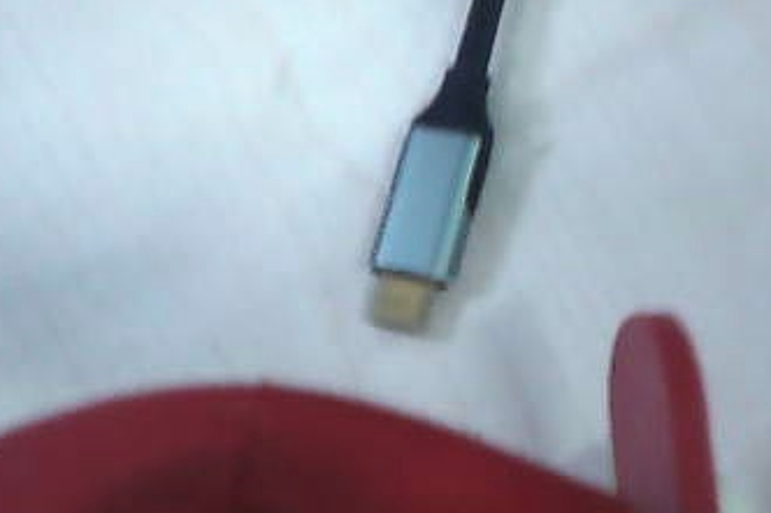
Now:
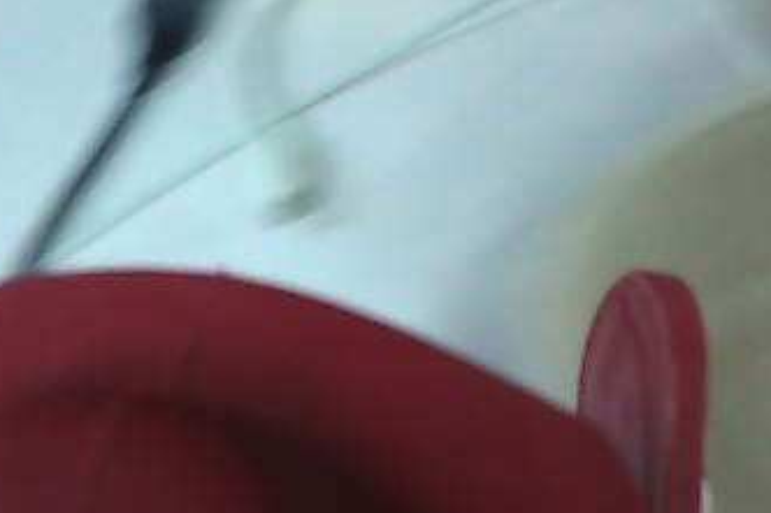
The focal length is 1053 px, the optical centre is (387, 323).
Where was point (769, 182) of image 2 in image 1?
out of view
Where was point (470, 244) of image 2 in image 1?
out of view
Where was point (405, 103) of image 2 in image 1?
out of view
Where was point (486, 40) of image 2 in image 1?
out of view
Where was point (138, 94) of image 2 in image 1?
out of view
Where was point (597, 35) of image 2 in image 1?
out of view
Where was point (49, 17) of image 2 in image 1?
out of view
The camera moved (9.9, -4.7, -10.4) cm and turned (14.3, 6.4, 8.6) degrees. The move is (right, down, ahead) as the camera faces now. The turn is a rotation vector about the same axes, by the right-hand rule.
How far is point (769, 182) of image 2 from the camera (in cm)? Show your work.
Same point in image 1: out of view, so can't triangulate
Depth ≈ 22.3 cm
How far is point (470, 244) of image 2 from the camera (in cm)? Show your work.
Same point in image 1: out of view, so can't triangulate
Depth ≈ 26.7 cm
